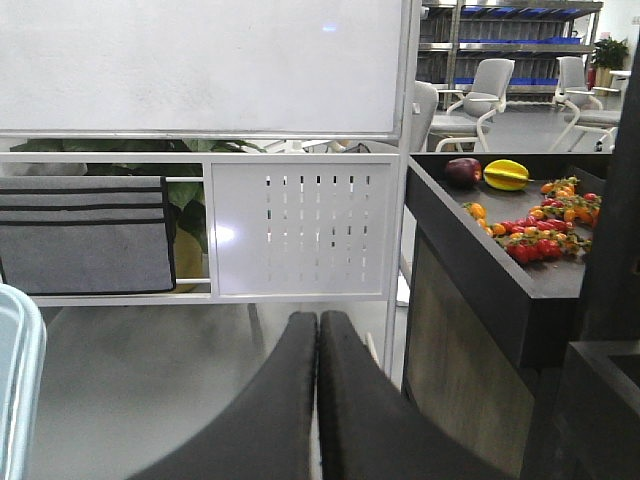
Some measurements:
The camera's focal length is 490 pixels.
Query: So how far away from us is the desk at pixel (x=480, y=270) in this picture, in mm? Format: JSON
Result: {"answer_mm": 744}
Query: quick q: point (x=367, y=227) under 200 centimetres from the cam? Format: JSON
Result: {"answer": true}
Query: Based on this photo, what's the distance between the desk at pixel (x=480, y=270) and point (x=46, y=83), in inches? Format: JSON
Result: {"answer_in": 37.0}
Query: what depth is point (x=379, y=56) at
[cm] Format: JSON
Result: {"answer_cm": 106.4}
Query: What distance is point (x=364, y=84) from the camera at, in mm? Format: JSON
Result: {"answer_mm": 1083}
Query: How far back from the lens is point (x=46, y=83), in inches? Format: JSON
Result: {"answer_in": 41.2}
